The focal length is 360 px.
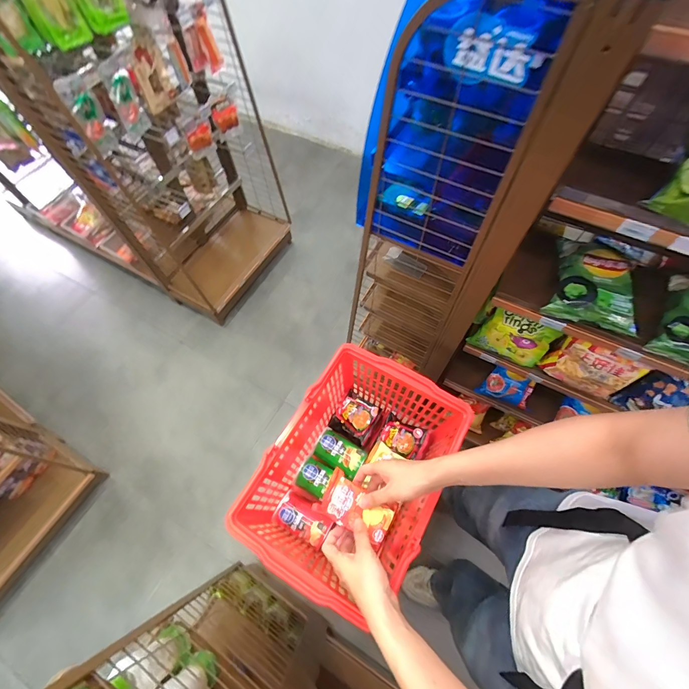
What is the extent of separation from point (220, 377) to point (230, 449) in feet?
1.12

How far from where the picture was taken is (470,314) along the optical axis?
0.82 metres

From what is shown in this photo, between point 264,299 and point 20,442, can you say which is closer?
point 20,442

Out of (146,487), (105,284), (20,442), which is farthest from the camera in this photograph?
(105,284)

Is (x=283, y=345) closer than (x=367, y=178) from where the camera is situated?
No

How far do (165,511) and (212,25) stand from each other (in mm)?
1739

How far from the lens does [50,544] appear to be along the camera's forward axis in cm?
135.3

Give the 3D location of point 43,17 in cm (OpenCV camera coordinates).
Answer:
(-71.4, -77.7, 85.4)

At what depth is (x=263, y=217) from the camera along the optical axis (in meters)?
2.02

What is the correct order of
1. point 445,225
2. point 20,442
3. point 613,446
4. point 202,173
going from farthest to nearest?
1. point 202,173
2. point 20,442
3. point 445,225
4. point 613,446

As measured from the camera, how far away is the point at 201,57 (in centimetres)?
119.1

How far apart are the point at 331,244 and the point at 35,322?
5.148 ft

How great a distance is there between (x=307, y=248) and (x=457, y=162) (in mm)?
1618

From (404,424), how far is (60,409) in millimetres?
1651

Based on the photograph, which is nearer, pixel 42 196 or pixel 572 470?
pixel 572 470

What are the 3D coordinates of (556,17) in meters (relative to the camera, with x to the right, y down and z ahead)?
(0.197, -0.303, 0.333)

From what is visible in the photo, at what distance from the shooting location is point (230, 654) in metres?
0.81

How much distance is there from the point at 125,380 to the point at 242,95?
1324 mm

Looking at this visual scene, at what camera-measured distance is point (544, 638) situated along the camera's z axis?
0.43 meters

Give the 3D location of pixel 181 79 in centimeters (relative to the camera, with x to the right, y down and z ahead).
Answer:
(-54.6, -88.6, 120.4)

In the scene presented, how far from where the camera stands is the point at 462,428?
67.7 cm

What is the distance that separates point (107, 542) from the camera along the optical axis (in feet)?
4.43

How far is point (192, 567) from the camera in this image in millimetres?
1359
